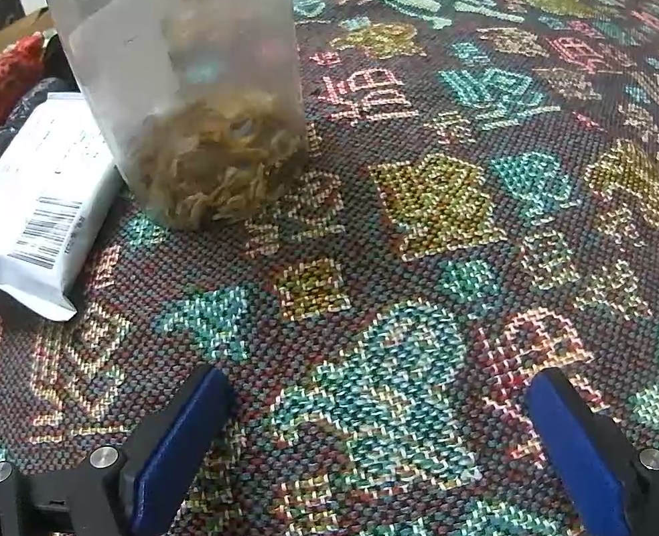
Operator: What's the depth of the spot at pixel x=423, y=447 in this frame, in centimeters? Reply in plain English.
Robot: The depth of the spot at pixel x=423, y=447 is 10.2 centimeters.
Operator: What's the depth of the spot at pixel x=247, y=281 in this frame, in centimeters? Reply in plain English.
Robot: The depth of the spot at pixel x=247, y=281 is 13.7 centimeters.
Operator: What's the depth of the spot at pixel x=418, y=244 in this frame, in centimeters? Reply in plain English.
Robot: The depth of the spot at pixel x=418, y=244 is 13.9 centimeters.
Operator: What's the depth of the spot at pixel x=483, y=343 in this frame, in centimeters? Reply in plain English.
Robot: The depth of the spot at pixel x=483, y=343 is 11.7 centimeters.
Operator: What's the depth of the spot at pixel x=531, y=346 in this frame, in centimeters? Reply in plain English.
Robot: The depth of the spot at pixel x=531, y=346 is 11.4 centimeters.
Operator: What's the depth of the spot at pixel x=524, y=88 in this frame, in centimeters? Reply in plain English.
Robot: The depth of the spot at pixel x=524, y=88 is 19.2 centimeters.
